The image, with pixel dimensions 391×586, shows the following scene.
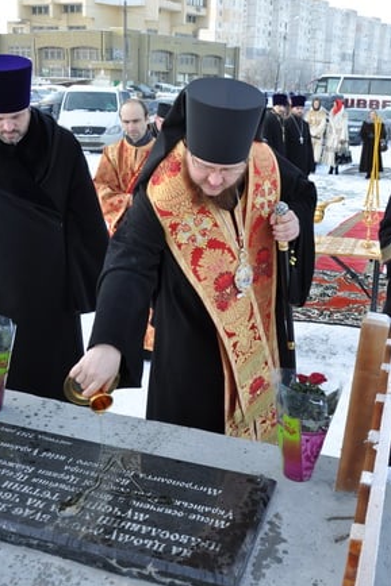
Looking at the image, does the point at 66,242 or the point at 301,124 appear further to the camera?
the point at 301,124

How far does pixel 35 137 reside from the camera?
2.63 meters

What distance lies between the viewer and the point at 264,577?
3.98 feet

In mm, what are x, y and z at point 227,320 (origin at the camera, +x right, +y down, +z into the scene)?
(98, 84, 1964)

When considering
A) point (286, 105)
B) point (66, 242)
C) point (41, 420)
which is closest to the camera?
point (41, 420)

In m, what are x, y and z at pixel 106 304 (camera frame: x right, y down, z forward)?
(-0.23, 0.03, 1.70)

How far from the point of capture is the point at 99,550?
124 centimetres

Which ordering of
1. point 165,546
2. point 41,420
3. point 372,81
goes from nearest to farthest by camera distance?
point 165,546, point 41,420, point 372,81

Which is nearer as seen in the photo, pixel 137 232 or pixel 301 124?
pixel 137 232

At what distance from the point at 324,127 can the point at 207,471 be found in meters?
15.6

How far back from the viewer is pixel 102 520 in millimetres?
1324

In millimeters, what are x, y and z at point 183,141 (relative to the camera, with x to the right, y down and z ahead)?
(-37, -460, 1968)

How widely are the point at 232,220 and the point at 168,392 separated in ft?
1.92

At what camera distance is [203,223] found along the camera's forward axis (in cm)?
196

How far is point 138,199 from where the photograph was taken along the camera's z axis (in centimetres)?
198

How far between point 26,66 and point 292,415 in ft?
5.93

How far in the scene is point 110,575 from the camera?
1.23 m

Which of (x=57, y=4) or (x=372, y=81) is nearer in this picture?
(x=372, y=81)

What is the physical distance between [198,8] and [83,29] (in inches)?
423

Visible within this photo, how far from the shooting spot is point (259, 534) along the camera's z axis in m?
1.33

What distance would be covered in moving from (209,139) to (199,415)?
894mm

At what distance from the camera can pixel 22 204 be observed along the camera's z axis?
8.35ft

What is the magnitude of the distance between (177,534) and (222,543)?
0.09 meters
